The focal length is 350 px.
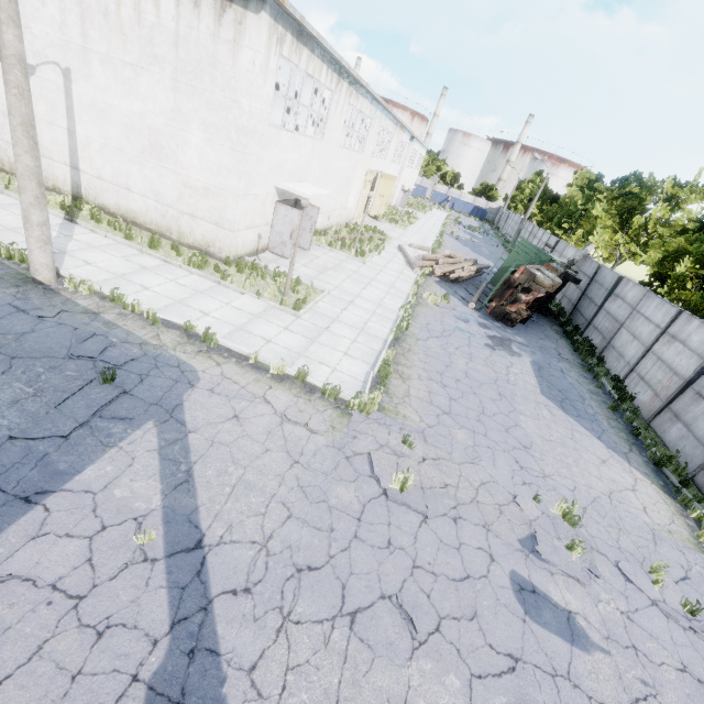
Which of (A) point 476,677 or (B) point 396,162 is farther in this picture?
(B) point 396,162

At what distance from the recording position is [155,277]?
11.0 metres

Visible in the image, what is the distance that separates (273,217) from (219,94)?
492 cm

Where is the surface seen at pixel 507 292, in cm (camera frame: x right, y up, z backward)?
(754, 290, -1705)

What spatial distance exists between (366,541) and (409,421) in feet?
11.5

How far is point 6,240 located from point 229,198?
6511 mm

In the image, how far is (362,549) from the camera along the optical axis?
559cm

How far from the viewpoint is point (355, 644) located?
4.50 meters

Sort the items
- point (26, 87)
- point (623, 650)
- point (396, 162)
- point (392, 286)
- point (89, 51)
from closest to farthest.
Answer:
point (623, 650)
point (26, 87)
point (89, 51)
point (392, 286)
point (396, 162)

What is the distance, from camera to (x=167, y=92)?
1155 cm

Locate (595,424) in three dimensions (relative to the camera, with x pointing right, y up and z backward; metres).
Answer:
(8.05, -2.38, -11.63)

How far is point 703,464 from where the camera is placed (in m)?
10.2

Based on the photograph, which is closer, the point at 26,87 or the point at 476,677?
the point at 476,677

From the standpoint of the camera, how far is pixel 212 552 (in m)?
4.90

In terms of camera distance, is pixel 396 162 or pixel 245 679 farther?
pixel 396 162

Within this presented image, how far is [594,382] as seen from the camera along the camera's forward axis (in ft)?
48.6

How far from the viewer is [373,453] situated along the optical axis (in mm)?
7320

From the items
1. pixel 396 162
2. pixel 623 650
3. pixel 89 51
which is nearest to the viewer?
pixel 623 650

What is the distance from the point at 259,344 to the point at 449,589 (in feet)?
22.8

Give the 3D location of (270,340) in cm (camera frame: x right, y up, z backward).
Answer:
(-232, 33, -995)

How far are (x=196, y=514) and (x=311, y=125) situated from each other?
44702 mm

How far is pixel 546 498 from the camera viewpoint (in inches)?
307

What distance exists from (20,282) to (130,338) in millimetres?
3429
